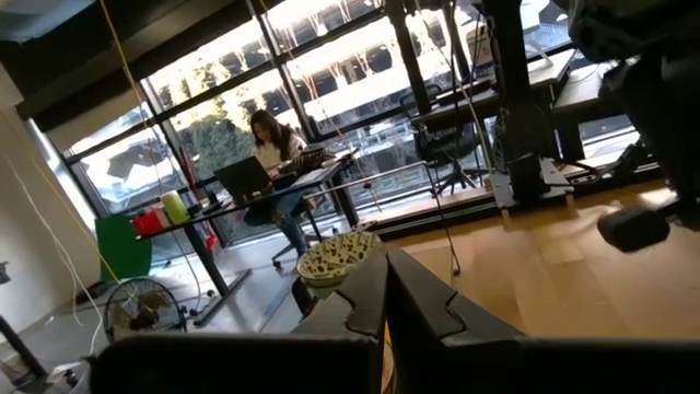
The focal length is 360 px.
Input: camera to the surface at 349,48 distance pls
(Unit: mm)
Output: 2963 millimeters.
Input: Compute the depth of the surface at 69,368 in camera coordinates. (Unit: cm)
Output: 248.5 centimeters.
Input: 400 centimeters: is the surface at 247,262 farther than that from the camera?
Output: No.
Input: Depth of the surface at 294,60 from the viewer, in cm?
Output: 308.1 centimeters.
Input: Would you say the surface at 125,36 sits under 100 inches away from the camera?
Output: No.
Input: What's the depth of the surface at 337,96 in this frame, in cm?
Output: 311.4 centimeters.
